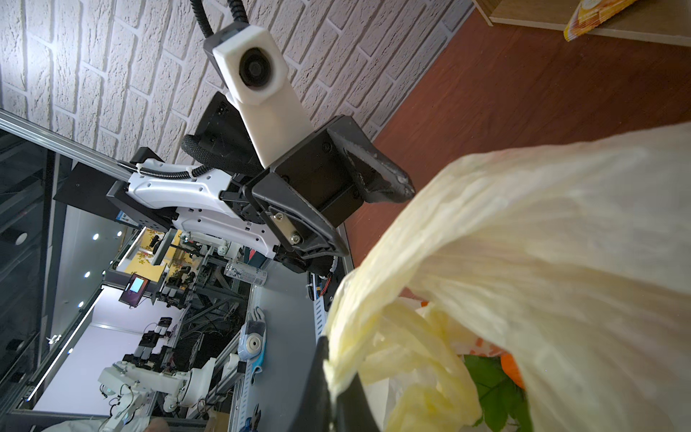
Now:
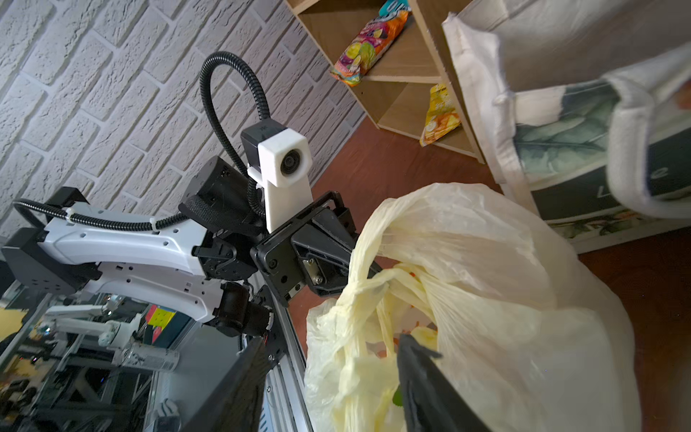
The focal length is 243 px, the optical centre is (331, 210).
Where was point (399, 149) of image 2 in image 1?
[521, 53]
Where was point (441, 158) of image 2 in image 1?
[604, 57]
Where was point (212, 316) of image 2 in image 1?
[273, 253]
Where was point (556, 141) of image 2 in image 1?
out of view
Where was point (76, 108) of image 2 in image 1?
[160, 49]
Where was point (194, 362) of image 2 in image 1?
[277, 283]
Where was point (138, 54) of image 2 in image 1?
out of view
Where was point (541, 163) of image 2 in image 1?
out of view
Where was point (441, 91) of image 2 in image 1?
out of view
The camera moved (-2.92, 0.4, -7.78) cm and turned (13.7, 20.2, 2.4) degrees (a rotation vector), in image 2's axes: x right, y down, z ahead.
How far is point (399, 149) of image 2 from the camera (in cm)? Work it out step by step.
Same point in image 1: (521, 53)
Lens distortion: small, but non-square pixels can throw off triangulation
Depth by eye ≈ 56.7 cm
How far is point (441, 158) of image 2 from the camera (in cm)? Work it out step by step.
Same point in image 1: (604, 57)
Lens distortion: small, but non-square pixels can throw off triangulation
Depth by eye ≈ 47.3 cm
